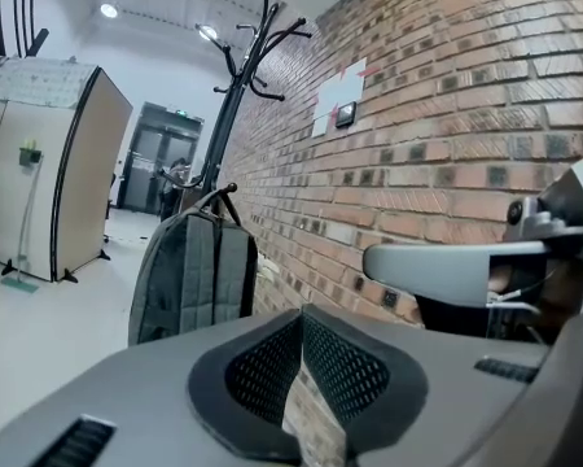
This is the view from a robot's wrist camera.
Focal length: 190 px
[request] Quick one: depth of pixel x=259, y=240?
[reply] Roughly 1.124m
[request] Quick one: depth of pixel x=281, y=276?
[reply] Roughly 0.850m
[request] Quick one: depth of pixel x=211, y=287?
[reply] Roughly 0.385m
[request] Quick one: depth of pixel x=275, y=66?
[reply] Roughly 1.514m
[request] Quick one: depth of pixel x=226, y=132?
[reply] Roughly 0.469m
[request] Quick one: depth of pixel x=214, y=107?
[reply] Roughly 4.438m
